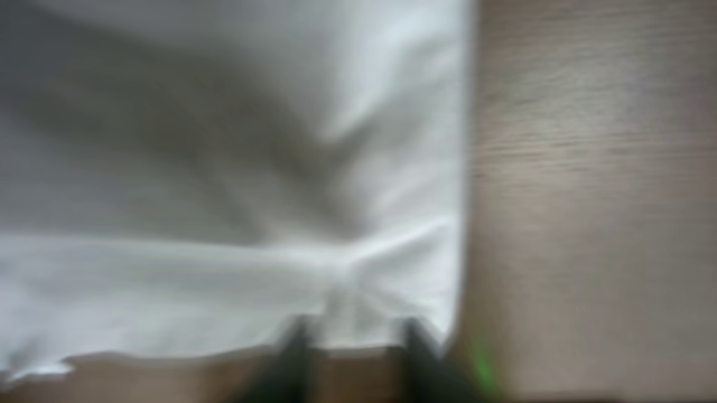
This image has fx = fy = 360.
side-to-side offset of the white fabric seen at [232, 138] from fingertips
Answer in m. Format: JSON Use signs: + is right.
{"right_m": -0.035}
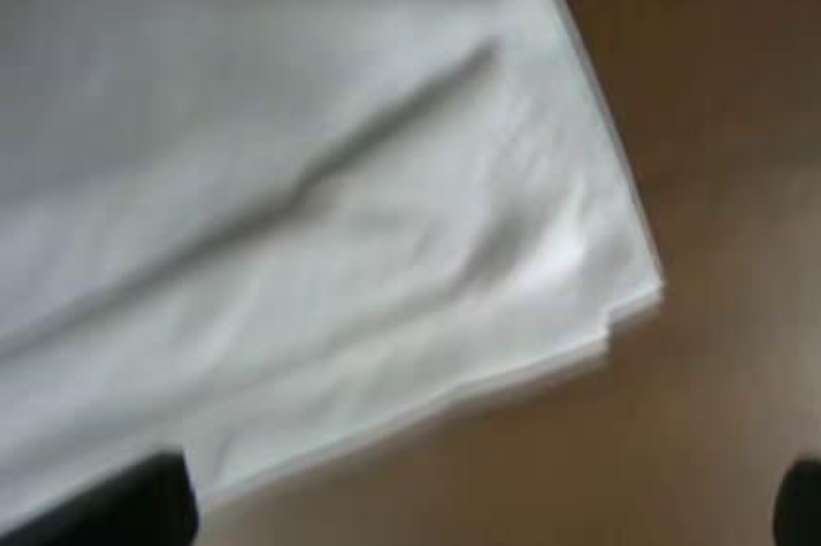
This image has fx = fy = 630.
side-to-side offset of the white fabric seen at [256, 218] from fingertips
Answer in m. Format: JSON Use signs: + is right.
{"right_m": -0.098}
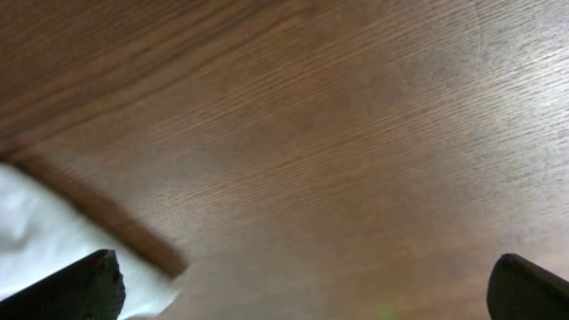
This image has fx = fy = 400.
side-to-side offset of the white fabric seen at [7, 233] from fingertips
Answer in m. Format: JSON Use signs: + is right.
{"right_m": -0.210}
